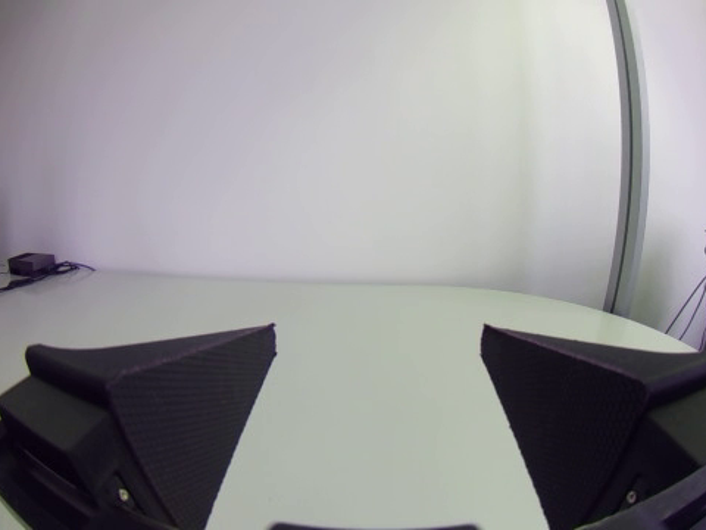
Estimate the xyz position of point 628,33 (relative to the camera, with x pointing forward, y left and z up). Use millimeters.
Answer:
(374, -548, 468)

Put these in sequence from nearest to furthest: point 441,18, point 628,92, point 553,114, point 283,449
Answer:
1. point 283,449
2. point 628,92
3. point 441,18
4. point 553,114

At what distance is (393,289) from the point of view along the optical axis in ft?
2.525

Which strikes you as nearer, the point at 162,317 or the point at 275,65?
the point at 162,317

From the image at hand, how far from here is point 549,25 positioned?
1.957 feet

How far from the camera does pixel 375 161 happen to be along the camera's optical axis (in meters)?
0.737

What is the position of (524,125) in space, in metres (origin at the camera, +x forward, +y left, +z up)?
(0.686, -0.412, 0.337)

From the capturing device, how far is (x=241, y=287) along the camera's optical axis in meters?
0.768

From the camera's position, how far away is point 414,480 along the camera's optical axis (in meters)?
0.247

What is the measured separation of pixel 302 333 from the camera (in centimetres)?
54.2

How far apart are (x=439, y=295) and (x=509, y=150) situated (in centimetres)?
38.7

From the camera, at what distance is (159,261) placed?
84.0 centimetres

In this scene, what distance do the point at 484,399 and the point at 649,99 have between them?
40.63 inches

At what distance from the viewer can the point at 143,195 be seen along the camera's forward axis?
78.9 centimetres

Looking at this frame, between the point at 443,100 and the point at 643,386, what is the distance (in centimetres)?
77.8

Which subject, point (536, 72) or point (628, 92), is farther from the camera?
point (536, 72)

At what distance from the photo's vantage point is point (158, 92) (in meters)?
0.707

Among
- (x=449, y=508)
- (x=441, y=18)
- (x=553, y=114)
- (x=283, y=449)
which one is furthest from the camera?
(x=553, y=114)

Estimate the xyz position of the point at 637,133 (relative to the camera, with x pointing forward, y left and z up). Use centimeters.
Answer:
(44.0, -55.2, 25.4)

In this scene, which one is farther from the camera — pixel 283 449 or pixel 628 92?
pixel 628 92

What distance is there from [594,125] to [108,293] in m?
1.334

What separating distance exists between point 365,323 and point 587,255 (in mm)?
660

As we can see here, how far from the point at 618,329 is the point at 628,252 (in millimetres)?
162
